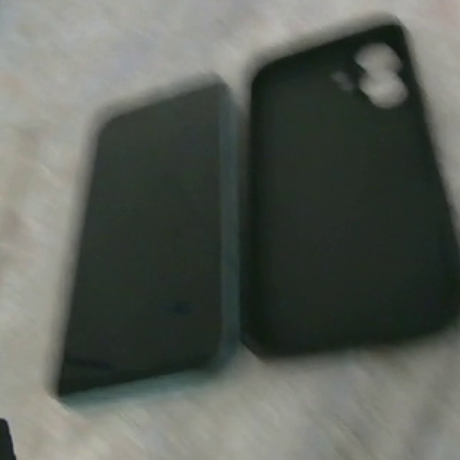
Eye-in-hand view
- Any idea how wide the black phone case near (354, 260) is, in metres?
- about 0.073 metres
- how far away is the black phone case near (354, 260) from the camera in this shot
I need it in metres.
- about 0.194 metres
